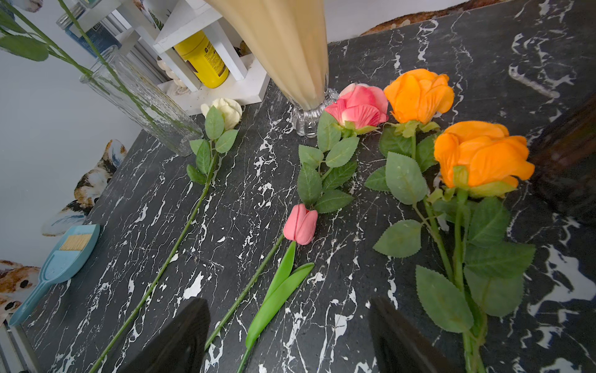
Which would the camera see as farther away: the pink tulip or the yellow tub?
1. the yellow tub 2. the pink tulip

1.

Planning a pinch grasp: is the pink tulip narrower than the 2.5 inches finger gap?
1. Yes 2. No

1.

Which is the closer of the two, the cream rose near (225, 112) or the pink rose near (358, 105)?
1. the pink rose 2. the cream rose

1.

